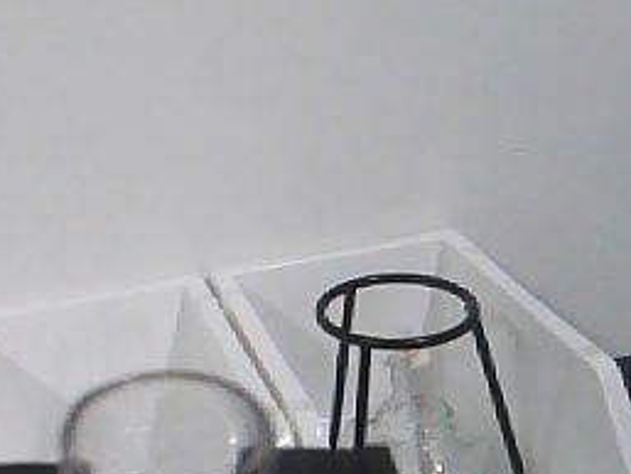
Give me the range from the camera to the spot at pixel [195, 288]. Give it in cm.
About 70.9 cm.

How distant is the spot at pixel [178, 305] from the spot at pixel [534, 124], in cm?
roughly 24.4 cm

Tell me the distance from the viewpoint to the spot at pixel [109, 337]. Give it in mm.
Looks like 709 mm.

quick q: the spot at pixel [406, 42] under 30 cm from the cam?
no

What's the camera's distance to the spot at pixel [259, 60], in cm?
That's 68.7 cm.

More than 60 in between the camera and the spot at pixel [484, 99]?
no

